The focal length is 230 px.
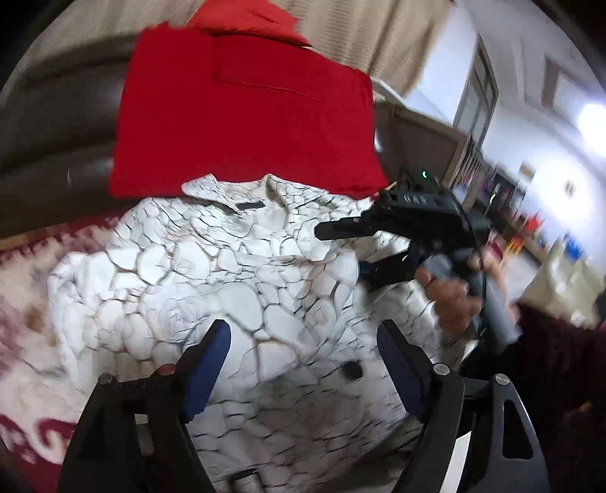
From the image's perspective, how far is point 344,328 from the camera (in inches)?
9.97

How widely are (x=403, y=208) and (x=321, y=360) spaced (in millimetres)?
163

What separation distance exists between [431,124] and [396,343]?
3.969ft

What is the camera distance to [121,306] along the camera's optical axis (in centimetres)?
15.6

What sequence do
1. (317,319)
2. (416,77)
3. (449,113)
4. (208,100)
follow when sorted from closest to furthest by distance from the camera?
(317,319)
(208,100)
(416,77)
(449,113)

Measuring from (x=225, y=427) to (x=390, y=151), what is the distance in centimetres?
114.3

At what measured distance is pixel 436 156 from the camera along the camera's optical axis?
0.92m

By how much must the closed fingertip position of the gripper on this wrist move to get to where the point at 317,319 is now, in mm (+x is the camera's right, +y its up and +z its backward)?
(15, -28, -113)

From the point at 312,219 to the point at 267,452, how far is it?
13.71 inches

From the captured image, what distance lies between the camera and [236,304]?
0.23 meters

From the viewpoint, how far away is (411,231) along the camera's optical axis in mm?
209

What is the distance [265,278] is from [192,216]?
13.5 cm

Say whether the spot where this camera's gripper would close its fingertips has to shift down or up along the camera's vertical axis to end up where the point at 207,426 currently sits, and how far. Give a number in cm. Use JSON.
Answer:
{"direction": "down", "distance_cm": 8.6}

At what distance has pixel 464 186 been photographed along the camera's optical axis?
1.13m

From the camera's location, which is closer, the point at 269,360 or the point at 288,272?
the point at 269,360

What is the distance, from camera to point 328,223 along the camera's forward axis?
0.21m

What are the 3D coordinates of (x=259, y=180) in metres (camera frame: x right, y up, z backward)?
(-0.098, 0.177, -0.490)

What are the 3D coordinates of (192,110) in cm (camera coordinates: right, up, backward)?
(-25.1, 34.1, -40.6)

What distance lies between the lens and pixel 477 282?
0.18 m

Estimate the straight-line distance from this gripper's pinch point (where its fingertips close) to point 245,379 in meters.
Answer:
0.09

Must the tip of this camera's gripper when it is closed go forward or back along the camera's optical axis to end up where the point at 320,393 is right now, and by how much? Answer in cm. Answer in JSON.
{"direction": "forward", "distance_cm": 6.0}

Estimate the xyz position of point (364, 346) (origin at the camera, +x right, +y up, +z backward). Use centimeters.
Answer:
(6.7, -9.5, -24.0)

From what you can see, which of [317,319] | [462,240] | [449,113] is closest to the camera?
[462,240]

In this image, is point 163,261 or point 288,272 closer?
point 163,261

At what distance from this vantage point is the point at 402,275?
0.805ft

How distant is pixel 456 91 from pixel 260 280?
2.69 m

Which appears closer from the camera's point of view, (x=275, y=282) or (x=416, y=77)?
(x=275, y=282)
